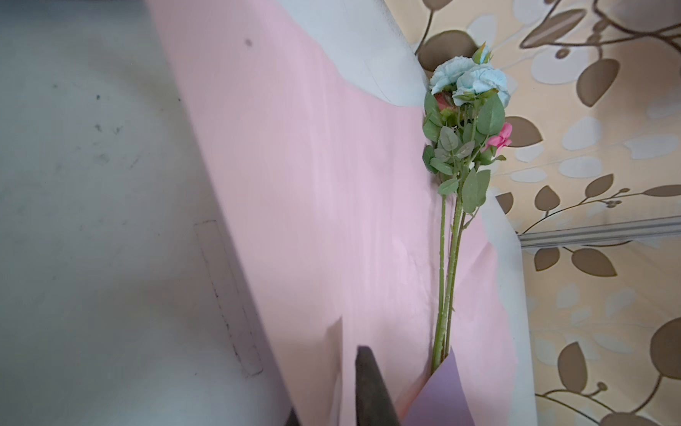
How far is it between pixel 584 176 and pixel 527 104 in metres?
0.258

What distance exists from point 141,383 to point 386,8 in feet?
1.517

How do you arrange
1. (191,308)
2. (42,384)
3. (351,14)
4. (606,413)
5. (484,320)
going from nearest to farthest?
(42,384) → (191,308) → (351,14) → (484,320) → (606,413)

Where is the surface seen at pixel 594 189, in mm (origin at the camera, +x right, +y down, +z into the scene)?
(606, -52, 599)

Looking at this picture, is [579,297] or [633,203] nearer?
[633,203]

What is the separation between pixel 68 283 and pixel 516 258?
85.4cm

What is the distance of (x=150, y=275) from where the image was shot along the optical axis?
12.7 cm

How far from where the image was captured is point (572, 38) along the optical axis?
0.381 m

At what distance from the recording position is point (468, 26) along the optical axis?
0.401 m

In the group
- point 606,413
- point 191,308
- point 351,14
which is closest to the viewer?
point 191,308

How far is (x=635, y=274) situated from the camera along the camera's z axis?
0.631 m

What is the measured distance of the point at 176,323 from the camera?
0.429ft

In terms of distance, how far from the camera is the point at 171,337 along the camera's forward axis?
0.128m

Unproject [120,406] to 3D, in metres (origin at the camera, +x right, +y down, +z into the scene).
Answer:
(-0.095, 0.078, 0.111)

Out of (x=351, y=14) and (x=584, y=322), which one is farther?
(x=584, y=322)

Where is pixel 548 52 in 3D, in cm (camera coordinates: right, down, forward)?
(33.0, -23.7, 40.3)

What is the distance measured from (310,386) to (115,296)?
0.416 ft

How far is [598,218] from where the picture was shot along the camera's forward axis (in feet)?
2.216

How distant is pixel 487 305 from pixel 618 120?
0.394m

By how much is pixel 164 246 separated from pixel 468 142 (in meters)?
0.380

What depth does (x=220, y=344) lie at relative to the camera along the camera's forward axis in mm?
143

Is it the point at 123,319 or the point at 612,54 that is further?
the point at 612,54

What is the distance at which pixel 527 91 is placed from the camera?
0.458 m
